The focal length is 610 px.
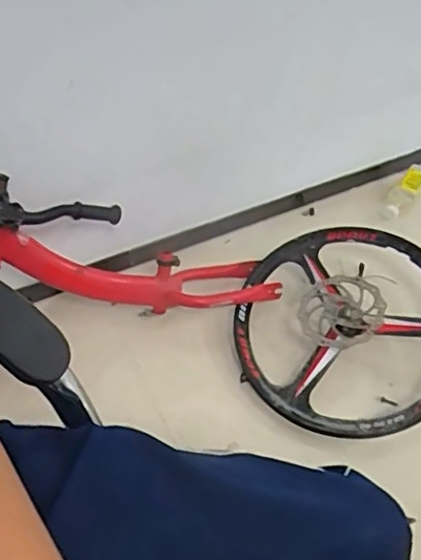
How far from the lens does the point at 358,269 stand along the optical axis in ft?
4.221

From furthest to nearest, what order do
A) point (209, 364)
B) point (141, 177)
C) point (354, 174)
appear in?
point (354, 174) > point (209, 364) > point (141, 177)

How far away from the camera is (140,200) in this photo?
1.095 m

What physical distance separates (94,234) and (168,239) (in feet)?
0.778

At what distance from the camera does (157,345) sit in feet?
3.884

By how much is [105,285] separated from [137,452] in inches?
26.84

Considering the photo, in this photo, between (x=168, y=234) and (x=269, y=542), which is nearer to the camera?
(x=269, y=542)

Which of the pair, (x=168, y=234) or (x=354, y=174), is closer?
(x=168, y=234)

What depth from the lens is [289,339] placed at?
3.979ft

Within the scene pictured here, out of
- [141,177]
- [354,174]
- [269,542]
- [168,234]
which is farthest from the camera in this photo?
[354,174]

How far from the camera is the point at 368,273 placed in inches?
50.74

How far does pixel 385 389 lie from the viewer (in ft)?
3.692

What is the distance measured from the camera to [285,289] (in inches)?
51.16

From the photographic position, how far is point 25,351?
1.386 ft

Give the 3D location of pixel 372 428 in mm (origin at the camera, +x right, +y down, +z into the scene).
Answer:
(269, 247, 1024)

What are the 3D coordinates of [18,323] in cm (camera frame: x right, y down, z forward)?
(-13.5, 3.0, 42.4)

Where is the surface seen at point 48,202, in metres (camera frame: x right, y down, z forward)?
(-0.269, -0.130, 1.002)

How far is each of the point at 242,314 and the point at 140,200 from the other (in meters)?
0.291

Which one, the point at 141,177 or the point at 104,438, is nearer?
the point at 104,438

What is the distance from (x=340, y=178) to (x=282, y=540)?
1.112 metres

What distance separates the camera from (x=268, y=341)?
1.213 meters

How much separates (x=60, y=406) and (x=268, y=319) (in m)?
0.793

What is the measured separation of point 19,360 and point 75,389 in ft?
0.220
